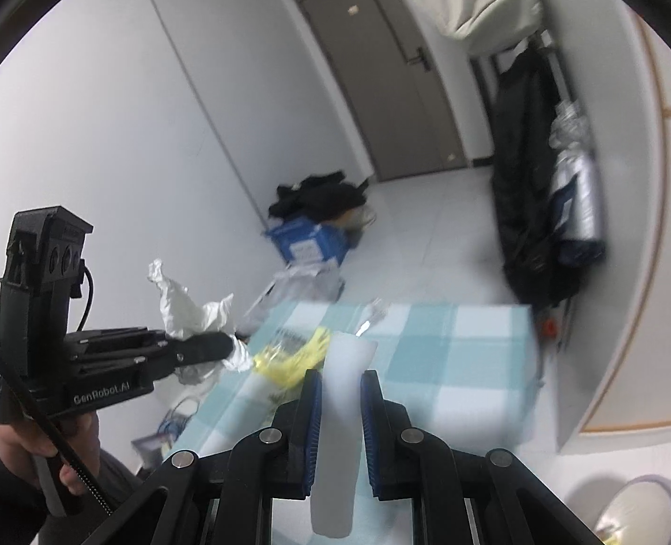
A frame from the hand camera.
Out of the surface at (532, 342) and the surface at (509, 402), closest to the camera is the surface at (509, 402).
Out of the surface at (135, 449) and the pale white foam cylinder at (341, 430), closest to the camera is the pale white foam cylinder at (341, 430).
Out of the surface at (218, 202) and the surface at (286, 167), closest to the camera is the surface at (218, 202).
